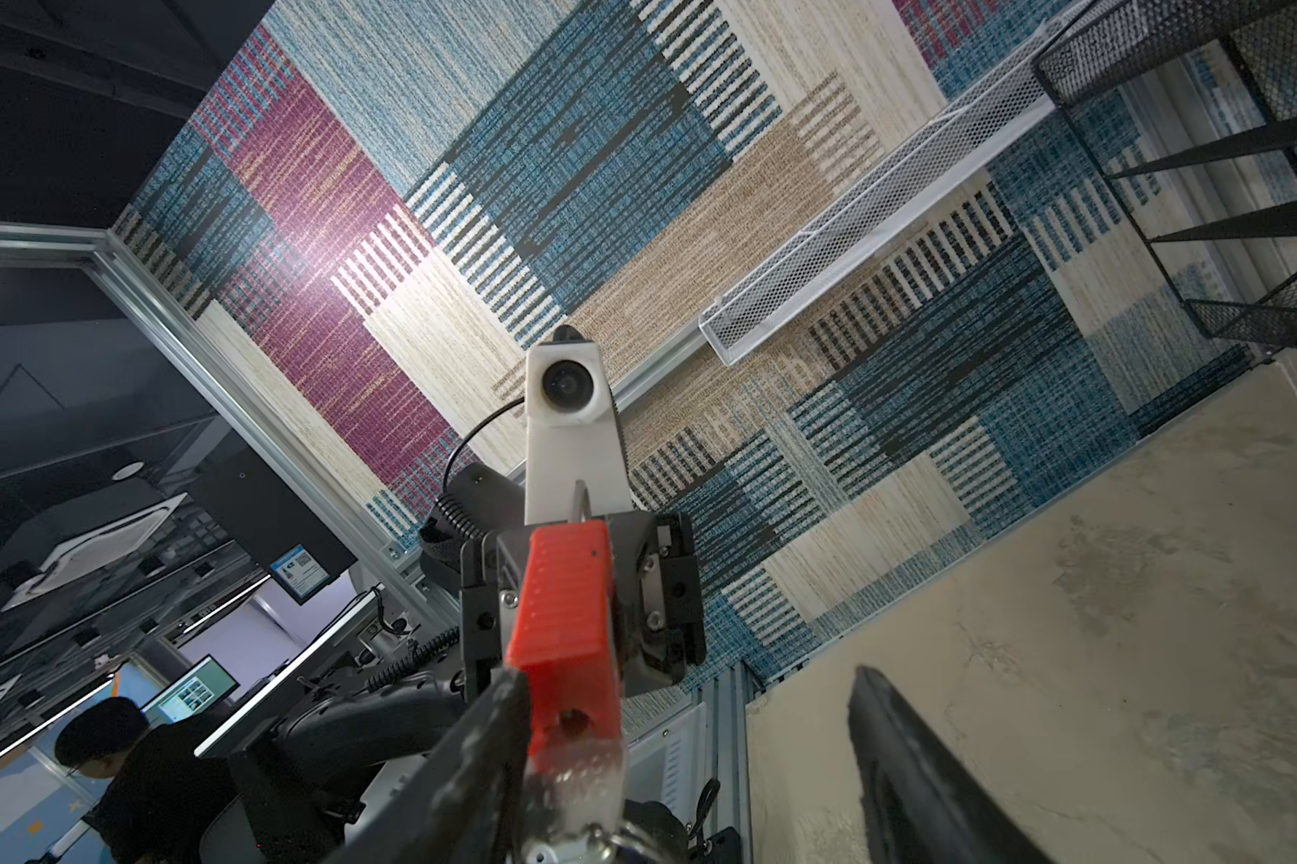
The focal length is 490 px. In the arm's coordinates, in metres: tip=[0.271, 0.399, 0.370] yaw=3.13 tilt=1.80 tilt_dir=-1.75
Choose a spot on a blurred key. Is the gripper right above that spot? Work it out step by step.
Blurred key: pixel (580, 777)
Where the gripper would land: below the picture
Gap right in the picture: about -0.034 m
Gap up in the picture: about 0.010 m
Picture right, in the arm's axes = (cos(yaw), sin(yaw)) = (cos(3.13), sin(3.13)) = (-1.000, 0.012)
Picture up, in the arm's axes = (-sin(yaw), cos(yaw)) = (-0.012, -1.000)
Move = gap right * picture right + gap up * picture up = -0.034 * (-1.000, 0.012) + 0.010 * (-0.012, -1.000) = (0.034, -0.010) m
Target = tip + move = (0.271, 0.399) + (0.034, -0.010) = (0.305, 0.389) m
Length of the move = sqrt(0.034^2 + (-0.010)^2) = 0.035 m
Lined up (within 0.02 m)? 0.035 >= 0.02, so no
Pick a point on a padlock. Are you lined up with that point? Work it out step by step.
Padlock: pixel (563, 610)
Where the gripper would land: below the picture
Gap right in the picture: about -0.021 m
Gap up in the picture: about 0.025 m
Picture right, in the arm's axes = (cos(yaw), sin(yaw)) = (cos(3.13), sin(3.13)) = (-1.000, 0.012)
Picture up, in the arm's axes = (-sin(yaw), cos(yaw)) = (-0.012, -1.000)
Move = gap right * picture right + gap up * picture up = -0.021 * (-1.000, 0.012) + 0.025 * (-0.012, -1.000) = (0.021, -0.025) m
Target = tip + move = (0.271, 0.399) + (0.021, -0.025) = (0.292, 0.374) m
Length of the move = sqrt(0.021^2 + (-0.025)^2) = 0.033 m
Lined up (within 0.02 m)? 0.033 >= 0.02, so no
